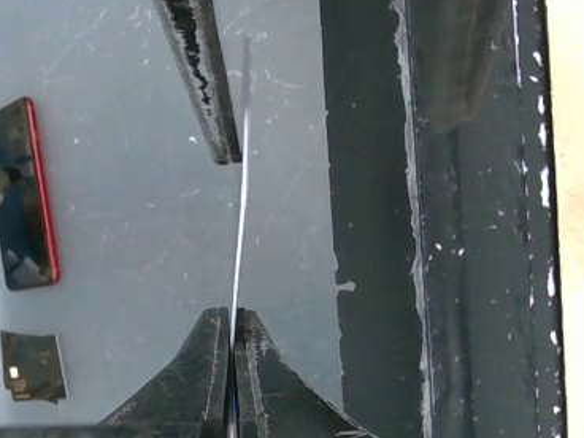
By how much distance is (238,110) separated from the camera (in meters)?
0.381

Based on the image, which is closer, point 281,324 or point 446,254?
point 446,254

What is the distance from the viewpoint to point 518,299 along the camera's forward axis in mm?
298

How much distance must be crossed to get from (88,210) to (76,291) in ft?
0.220

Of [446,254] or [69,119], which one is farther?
[69,119]

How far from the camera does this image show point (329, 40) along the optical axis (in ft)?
1.127

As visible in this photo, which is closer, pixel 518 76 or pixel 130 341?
pixel 518 76

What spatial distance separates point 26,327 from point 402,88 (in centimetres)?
38.8

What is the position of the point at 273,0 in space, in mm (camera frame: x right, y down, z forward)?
(-11, -125, 362)

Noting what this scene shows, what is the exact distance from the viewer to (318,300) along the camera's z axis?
1.165ft

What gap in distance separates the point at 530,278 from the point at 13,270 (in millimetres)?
422

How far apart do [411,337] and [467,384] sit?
0.115ft

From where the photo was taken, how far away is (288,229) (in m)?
0.365

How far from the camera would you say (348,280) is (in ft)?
1.128

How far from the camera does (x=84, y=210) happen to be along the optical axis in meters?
0.471

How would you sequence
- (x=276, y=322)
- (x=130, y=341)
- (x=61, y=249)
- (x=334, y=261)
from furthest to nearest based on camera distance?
(x=61, y=249) → (x=130, y=341) → (x=276, y=322) → (x=334, y=261)

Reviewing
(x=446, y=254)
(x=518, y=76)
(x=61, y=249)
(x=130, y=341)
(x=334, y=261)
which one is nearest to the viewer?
(x=518, y=76)

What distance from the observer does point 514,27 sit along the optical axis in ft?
0.966

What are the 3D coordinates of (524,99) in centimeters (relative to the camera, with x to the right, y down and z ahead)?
(10.5, -5.4, 29.3)

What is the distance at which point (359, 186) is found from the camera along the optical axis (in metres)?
0.337

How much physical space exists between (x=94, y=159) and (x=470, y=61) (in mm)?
395

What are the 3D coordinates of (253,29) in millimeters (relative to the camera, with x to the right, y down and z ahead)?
(-23, -111, 372)

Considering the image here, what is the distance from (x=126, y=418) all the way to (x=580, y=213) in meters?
0.255
